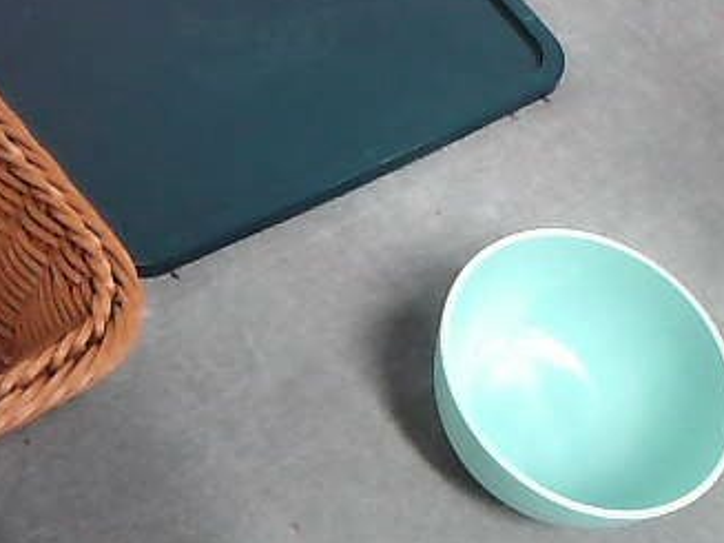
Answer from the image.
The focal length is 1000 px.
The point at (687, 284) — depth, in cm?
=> ~47.1 cm
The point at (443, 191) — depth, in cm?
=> ~46.3 cm
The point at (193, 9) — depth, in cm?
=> ~47.9 cm
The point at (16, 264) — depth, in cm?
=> ~34.9 cm
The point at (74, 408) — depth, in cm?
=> ~36.3 cm
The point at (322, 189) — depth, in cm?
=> ~43.8 cm
